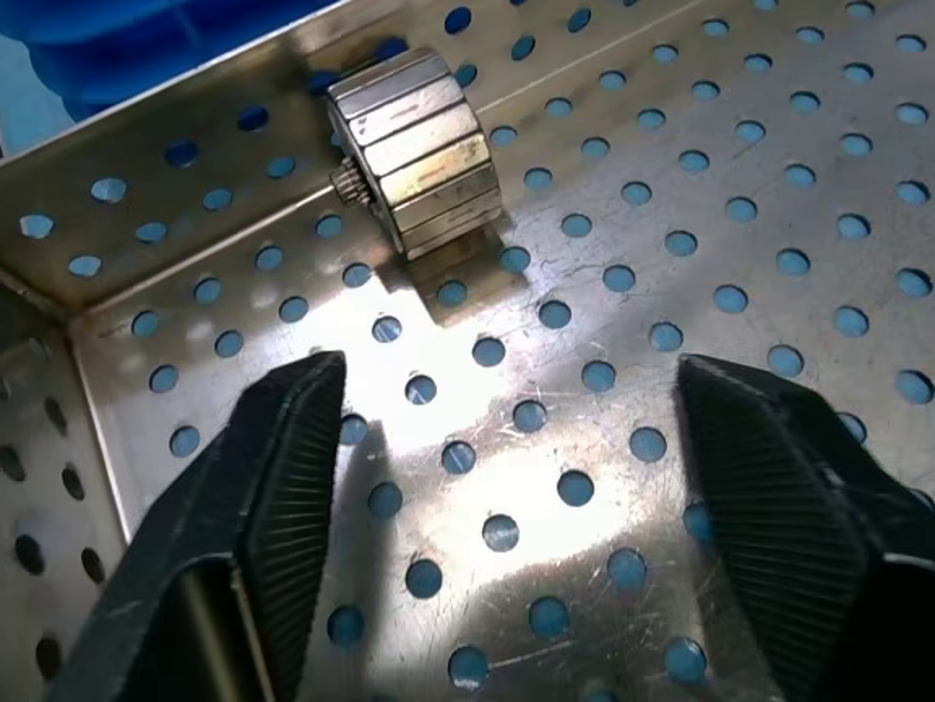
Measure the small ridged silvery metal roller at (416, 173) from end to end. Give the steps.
Physical span: about 3.5 cm
Endpoints: (365, 71), (449, 239)
Apparent span = sqrt((449 - 365)^2 + (239 - 71)^2) = 188 px
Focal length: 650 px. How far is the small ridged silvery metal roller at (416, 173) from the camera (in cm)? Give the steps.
Depth = focal length * physical span / apparent span = 650 * 3.5 / 188 = 12.1 cm
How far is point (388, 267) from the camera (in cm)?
13.2
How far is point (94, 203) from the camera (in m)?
0.117
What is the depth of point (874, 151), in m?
0.131
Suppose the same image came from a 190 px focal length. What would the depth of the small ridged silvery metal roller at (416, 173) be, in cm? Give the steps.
Depth = focal length * physical span / apparent span = 190 * 3.5 / 188 = 3.5 cm
